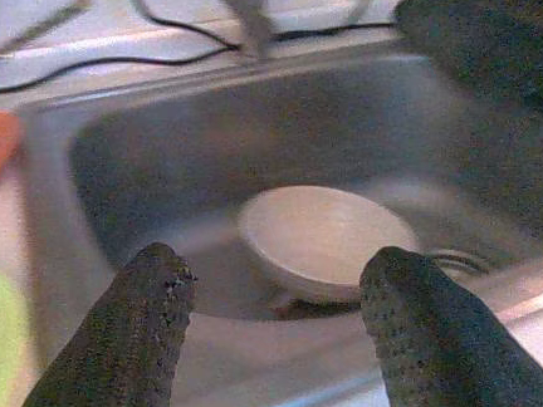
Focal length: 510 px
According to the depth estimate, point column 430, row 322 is 7.5 cm from the camera.
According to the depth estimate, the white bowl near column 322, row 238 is 50.9 cm from the camera.
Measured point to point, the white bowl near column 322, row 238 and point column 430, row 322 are 43.6 cm apart.
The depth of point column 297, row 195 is 54.9 cm.
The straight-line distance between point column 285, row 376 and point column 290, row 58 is 43.3 cm.
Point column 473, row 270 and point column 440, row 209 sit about 9.2 cm from each other.
